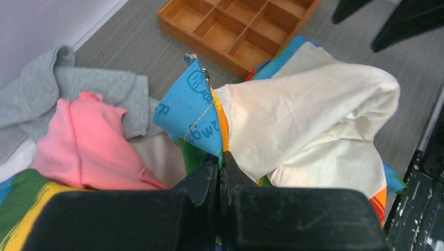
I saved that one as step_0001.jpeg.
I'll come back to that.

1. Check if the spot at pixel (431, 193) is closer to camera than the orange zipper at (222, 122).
No.
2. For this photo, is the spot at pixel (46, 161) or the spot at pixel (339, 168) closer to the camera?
Closer: the spot at pixel (46, 161)
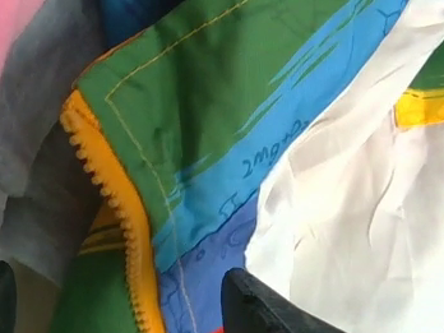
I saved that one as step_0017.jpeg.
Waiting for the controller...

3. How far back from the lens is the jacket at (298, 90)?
Close to 16 cm.
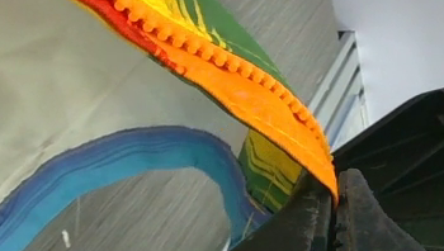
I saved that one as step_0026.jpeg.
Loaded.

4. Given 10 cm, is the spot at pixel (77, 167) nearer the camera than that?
No.
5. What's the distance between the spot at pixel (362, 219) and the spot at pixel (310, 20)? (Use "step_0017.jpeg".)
Close to 11 cm.
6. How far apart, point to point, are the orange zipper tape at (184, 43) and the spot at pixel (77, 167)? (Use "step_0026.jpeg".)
15 cm
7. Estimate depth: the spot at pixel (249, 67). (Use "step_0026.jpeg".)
I'd estimate 12 cm.
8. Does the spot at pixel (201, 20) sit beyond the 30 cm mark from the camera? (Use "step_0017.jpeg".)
No.
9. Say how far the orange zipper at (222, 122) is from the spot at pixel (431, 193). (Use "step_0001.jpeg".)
Looks like 51 cm.
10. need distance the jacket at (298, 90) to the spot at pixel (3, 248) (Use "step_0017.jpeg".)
It comes to 9 cm.
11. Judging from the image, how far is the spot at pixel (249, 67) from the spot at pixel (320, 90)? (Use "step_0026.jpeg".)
That's roughly 39 cm.
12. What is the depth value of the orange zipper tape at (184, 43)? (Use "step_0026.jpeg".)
That's 12 cm.
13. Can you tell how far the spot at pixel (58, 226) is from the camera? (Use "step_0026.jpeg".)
Looks like 25 cm.
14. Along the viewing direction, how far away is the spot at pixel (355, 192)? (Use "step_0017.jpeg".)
Estimated at 24 cm.
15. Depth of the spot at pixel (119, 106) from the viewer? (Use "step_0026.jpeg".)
The depth is 28 cm.
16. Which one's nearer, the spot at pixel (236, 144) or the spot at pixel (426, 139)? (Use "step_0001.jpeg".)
The spot at pixel (236, 144) sits closer.
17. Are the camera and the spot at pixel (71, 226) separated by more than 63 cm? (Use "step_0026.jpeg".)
No.
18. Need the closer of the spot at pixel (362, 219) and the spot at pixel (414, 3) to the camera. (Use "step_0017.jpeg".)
The spot at pixel (414, 3) is closer to the camera.
